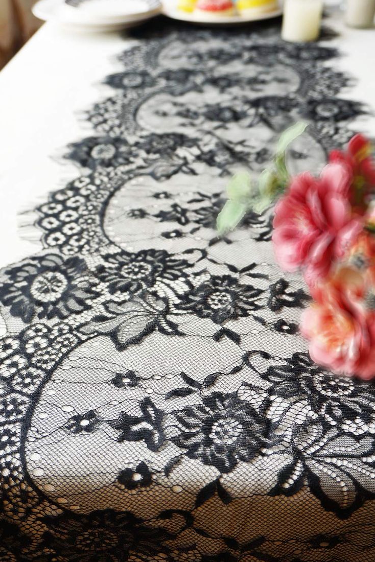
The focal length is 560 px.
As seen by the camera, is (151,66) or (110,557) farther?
(151,66)

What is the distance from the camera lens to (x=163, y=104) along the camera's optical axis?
0.92 meters

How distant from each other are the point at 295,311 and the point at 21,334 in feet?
0.82

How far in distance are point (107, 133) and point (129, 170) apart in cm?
13

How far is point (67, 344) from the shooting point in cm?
49

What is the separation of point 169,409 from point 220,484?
0.23 feet

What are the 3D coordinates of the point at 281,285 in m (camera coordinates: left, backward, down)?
(-0.09, -0.55, 0.00)

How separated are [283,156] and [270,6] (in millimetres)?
967

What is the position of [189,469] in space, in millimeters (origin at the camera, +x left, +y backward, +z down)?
(-1, -404, 136)

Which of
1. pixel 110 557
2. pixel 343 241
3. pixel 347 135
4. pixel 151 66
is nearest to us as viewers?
pixel 343 241

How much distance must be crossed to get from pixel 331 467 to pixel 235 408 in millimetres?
83

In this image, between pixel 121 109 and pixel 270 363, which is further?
pixel 121 109

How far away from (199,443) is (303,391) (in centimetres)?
10

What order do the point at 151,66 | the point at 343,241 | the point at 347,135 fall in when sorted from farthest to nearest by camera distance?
1. the point at 151,66
2. the point at 347,135
3. the point at 343,241

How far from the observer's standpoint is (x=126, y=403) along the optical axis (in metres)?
0.44

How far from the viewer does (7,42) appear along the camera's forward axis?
80.2 inches

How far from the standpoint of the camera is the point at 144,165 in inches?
29.8

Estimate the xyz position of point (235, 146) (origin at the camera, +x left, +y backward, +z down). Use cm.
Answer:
(-7, -81, -19)

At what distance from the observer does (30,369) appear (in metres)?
0.47

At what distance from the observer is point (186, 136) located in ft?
2.71

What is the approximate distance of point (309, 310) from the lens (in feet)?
1.53

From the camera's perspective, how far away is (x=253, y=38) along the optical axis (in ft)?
3.86

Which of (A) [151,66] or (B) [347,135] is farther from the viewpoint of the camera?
(A) [151,66]
